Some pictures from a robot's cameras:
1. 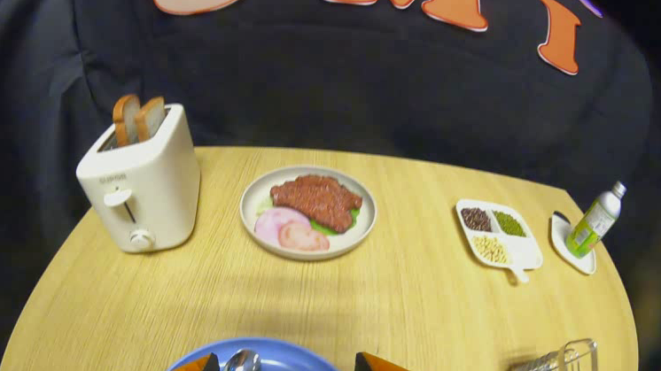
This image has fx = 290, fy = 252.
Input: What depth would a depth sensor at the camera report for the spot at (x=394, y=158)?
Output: ~66.3 cm
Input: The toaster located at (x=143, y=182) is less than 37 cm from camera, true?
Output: Yes
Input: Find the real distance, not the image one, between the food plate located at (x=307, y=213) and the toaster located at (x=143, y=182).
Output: ~23.5 cm
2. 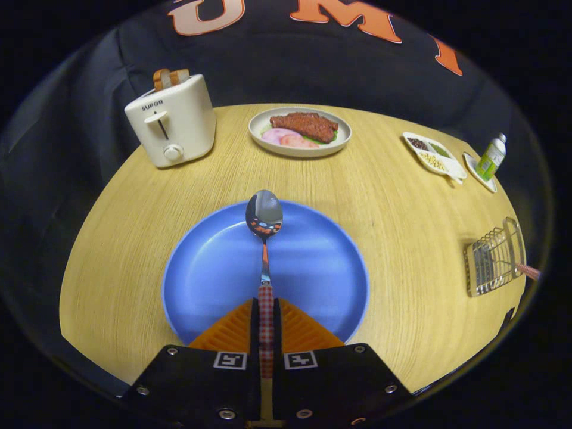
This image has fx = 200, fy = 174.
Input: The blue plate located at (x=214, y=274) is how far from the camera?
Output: ~19.4 cm
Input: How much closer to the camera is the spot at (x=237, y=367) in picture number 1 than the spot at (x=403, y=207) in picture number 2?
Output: 5.3 cm
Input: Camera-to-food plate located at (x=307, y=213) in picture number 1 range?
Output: ~42.5 cm
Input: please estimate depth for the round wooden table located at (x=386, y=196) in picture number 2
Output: ~27.7 cm
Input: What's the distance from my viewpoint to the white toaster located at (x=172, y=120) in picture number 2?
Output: ~22.9 cm
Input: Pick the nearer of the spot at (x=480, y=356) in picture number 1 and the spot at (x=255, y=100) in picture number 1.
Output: The spot at (x=480, y=356) in picture number 1
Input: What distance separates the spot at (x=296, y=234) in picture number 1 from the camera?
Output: ~39.3 cm
